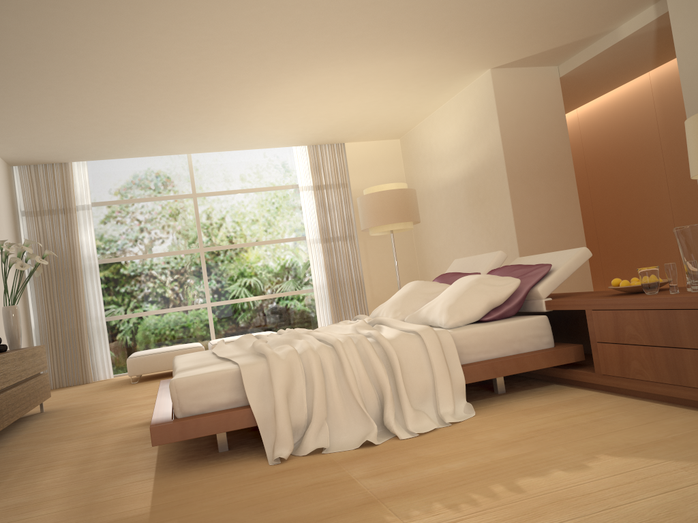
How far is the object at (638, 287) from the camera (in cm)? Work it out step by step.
Edge pixels: (609, 289), (667, 280)
Actual span ≈ 33.6 cm
Span in the image = √((667 - 609)² + (289 - 280)²) = 59 px
Focal length ≈ 600 px
Depth = focal length · actual span / span in the image = 600 · 33.6 / 59 = 341.7 cm
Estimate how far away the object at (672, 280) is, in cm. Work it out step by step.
Edge pixels: (670, 262), (673, 294)
Actual span ≈ 15.9 cm
Span in the image = √((673 - 670)² + (294 - 262)²) = 32 px
Depth = focal length · actual span / span in the image = 600 · 15.9 / 32 = 298.1 cm
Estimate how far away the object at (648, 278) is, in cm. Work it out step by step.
Edge pixels: (648, 266), (648, 294)
Actual span ≈ 14.8 cm
Span in the image = 294 - 266 = 28 px
Depth = focal length · actual span / span in the image = 600 · 14.8 / 28 = 317.1 cm
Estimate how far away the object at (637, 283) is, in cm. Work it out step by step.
Edge pixels: (612, 281), (667, 281)
Actual span ≈ 31.3 cm
Span in the image = 667 - 612 = 55 px
Depth = focal length · actual span / span in the image = 600 · 31.3 / 55 = 341.5 cm
